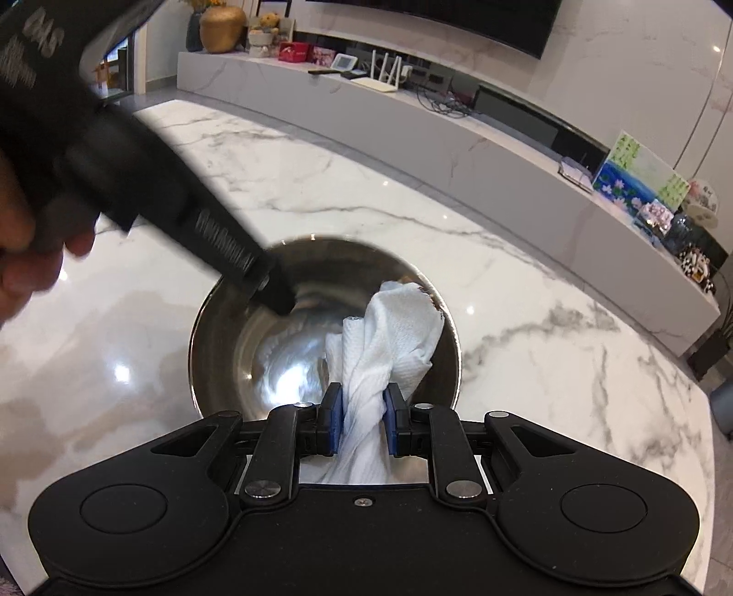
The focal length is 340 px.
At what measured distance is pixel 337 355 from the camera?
0.14 meters

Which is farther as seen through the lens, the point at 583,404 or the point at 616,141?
the point at 616,141

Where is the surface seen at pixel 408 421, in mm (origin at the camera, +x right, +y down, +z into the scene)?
(13, 34, 101)

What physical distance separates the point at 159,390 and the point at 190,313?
68 mm

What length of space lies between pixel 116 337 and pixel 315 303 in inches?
6.92

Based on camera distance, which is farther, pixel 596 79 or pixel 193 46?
pixel 193 46

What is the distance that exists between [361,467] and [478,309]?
236 millimetres

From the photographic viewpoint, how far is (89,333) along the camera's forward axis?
7.91 inches

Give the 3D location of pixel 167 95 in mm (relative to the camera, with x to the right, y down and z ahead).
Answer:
(-1417, -1532, 1797)

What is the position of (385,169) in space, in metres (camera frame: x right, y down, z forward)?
(0.084, -0.604, 1.404)

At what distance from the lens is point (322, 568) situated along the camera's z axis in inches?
1.53

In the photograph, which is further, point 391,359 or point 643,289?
point 643,289

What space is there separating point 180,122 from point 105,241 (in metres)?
0.35

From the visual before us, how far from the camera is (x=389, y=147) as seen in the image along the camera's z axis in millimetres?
1346

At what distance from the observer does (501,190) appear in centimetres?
119.9

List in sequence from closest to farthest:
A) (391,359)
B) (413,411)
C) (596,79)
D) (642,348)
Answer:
(413,411)
(391,359)
(642,348)
(596,79)

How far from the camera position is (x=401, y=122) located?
1253 millimetres

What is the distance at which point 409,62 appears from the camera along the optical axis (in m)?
1.29

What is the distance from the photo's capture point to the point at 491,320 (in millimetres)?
306

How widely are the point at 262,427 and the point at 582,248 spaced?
137.3cm

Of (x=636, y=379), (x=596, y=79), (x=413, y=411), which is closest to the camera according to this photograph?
(x=413, y=411)

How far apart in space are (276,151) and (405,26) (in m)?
1.32

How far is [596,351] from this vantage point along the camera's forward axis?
0.31m
